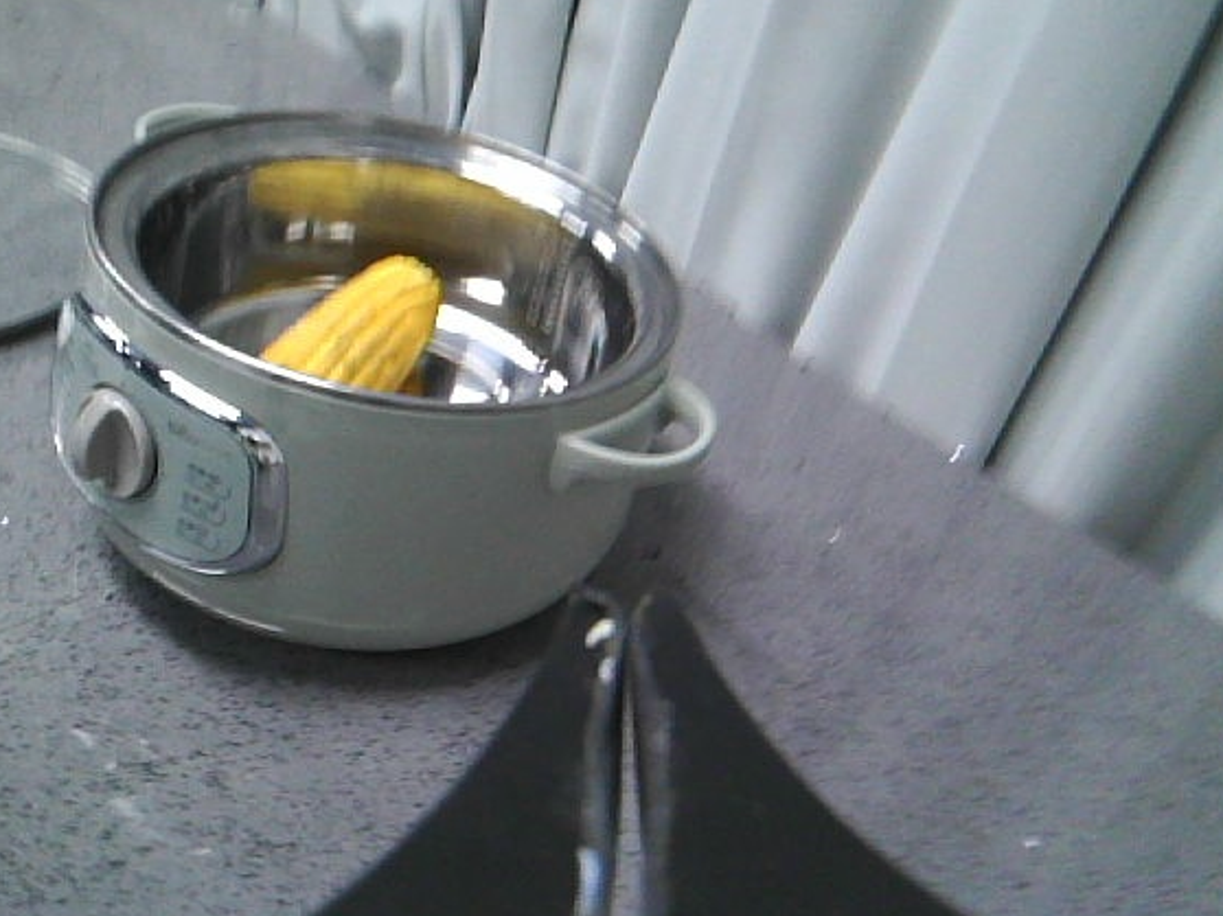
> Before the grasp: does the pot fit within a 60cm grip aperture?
yes
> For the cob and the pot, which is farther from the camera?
the cob
